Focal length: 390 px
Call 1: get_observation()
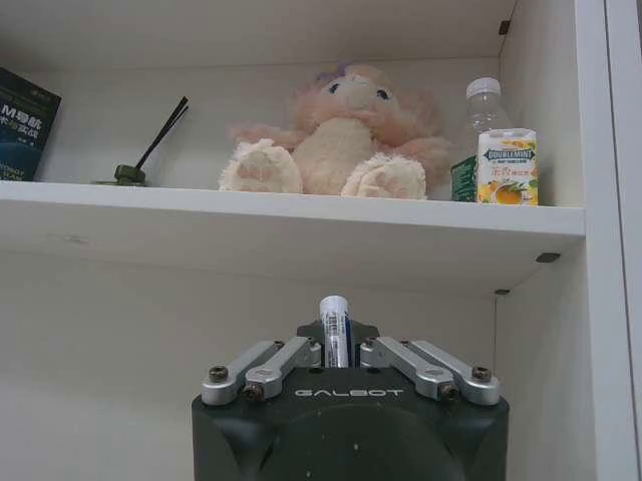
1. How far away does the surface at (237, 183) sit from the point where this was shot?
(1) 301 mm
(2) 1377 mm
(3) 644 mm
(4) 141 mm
(1)
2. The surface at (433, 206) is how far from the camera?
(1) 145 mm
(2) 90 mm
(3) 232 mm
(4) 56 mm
(3)
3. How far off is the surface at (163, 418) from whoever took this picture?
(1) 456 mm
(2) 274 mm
(1)
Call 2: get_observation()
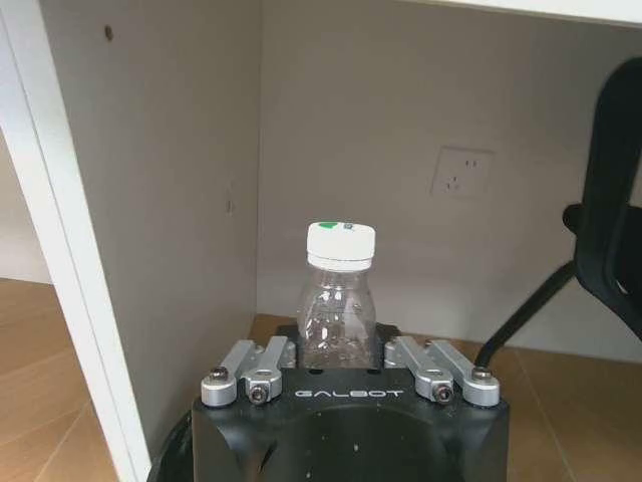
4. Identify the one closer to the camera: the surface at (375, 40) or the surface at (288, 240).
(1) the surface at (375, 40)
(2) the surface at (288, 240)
(1)
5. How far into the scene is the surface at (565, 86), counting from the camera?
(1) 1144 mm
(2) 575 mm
(2)
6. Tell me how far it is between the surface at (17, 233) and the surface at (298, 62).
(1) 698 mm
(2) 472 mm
(1)
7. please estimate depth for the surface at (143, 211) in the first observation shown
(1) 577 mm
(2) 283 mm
(2)
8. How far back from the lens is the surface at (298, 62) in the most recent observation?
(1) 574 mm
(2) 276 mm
(1)
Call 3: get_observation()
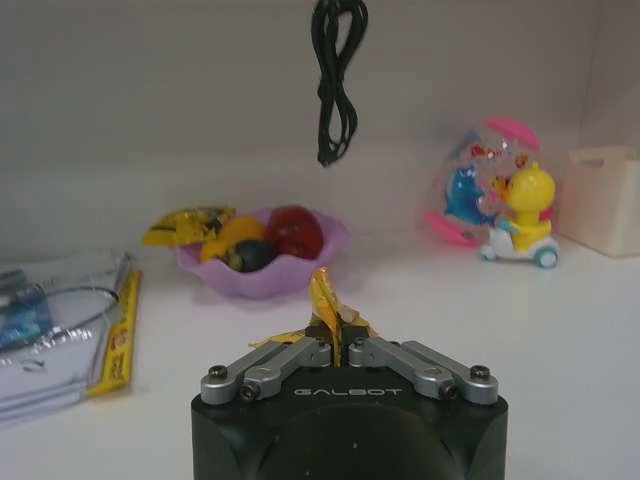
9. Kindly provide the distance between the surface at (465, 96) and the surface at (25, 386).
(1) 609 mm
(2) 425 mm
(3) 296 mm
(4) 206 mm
(1)
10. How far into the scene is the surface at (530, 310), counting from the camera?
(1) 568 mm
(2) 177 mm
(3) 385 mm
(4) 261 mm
(3)
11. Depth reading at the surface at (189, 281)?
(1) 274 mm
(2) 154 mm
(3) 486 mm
(3)
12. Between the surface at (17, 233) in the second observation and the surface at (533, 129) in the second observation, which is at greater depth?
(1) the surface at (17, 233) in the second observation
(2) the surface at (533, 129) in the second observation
(1)
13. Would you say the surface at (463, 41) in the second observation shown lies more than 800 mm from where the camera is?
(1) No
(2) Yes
(1)
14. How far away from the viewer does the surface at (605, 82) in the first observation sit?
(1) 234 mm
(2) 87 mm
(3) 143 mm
(1)
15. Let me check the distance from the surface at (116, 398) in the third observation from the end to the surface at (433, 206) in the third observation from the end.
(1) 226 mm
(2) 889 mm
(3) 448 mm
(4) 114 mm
(3)
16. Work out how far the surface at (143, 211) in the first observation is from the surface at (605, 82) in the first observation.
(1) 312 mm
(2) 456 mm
(1)
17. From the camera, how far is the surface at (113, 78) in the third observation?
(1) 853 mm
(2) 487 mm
(2)
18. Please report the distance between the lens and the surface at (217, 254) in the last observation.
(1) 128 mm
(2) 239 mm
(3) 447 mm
(3)
